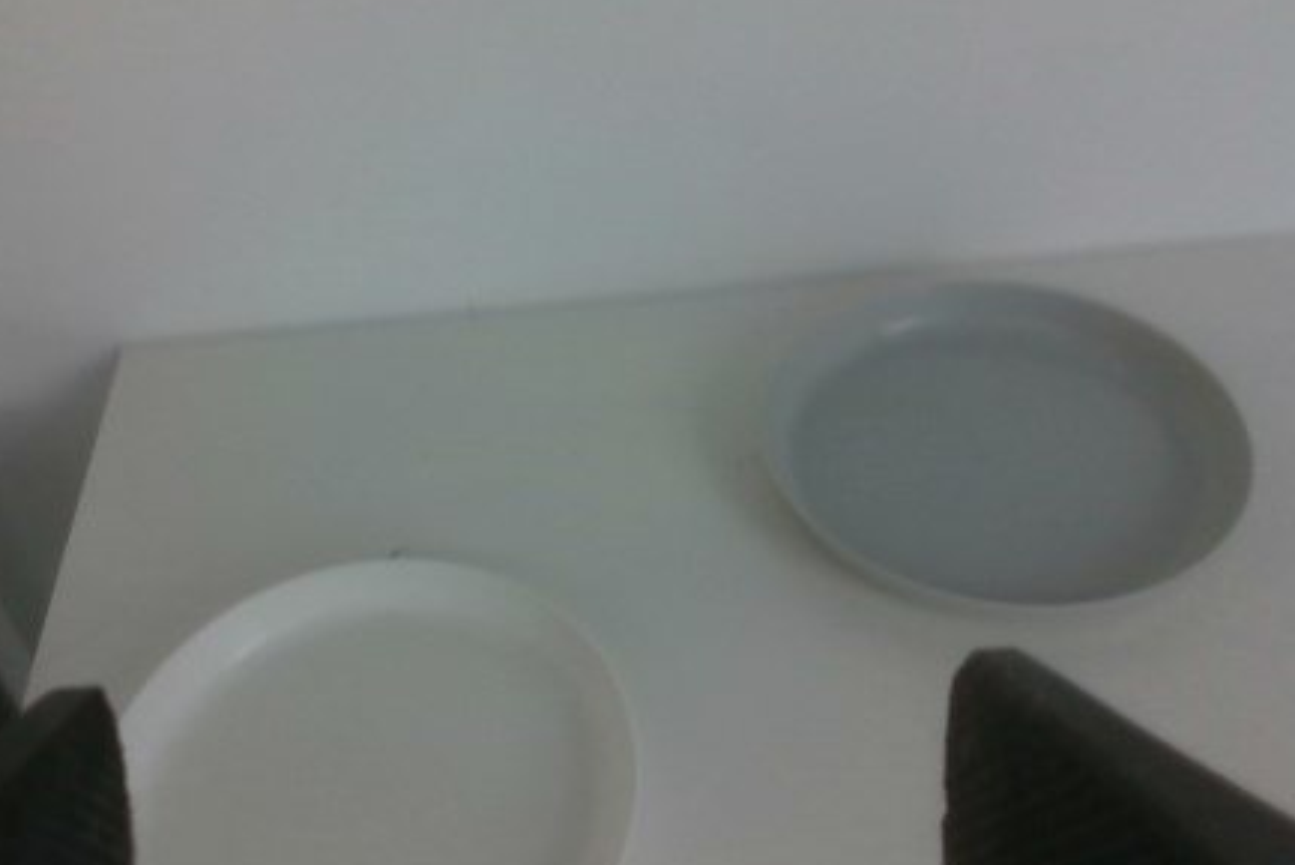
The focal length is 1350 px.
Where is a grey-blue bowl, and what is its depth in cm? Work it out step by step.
Position in the image: (1009, 444)
Opposite edges: (764, 444), (1248, 444)
Apparent span = 1248 - 764 = 484 px
Actual span ≈ 18.9 cm
Depth = focal length · actual span / apparent span = 1350 · 18.9 / 484 = 52.7 cm
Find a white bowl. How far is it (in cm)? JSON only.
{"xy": [372, 761], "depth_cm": 48.4}
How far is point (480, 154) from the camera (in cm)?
60.8
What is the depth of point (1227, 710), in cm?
46.3
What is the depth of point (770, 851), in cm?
44.4
